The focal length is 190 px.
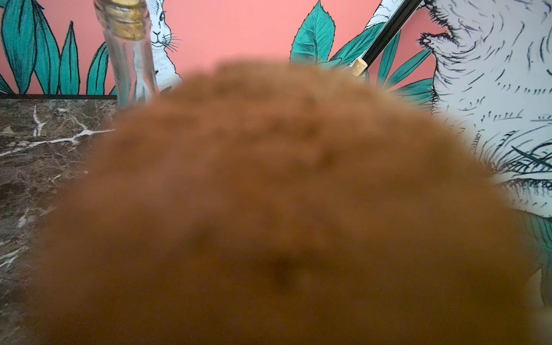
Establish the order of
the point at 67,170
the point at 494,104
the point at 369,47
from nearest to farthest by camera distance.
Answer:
the point at 67,170
the point at 494,104
the point at 369,47

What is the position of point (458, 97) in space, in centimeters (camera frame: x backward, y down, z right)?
(-52.0, -17.7, 50.4)

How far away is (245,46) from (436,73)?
54.3 cm

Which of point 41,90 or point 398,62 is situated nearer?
point 41,90

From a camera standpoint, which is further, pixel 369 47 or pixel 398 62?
pixel 369 47

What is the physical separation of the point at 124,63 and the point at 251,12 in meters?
0.411

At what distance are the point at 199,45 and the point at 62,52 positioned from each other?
0.255 metres

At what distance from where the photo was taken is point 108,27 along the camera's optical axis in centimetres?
11.9

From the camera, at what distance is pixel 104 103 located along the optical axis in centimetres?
42.5

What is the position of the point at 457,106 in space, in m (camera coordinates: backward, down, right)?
(-0.522, -0.153, 0.506)

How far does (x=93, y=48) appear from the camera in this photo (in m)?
0.381

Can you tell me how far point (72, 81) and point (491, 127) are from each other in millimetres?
971

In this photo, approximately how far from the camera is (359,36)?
24.62 inches

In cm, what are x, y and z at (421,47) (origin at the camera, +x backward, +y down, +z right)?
(-57.3, -33.2, 44.7)

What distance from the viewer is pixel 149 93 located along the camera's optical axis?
0.165 m

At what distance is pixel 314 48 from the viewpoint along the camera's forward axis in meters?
0.596

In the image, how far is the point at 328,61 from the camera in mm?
663

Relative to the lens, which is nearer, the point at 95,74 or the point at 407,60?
the point at 95,74

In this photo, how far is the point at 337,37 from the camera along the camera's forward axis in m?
0.597

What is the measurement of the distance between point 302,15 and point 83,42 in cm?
48.2

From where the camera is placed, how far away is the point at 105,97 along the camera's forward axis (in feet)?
1.450

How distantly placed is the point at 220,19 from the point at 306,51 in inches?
10.81

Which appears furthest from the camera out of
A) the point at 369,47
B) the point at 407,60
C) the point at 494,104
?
the point at 369,47
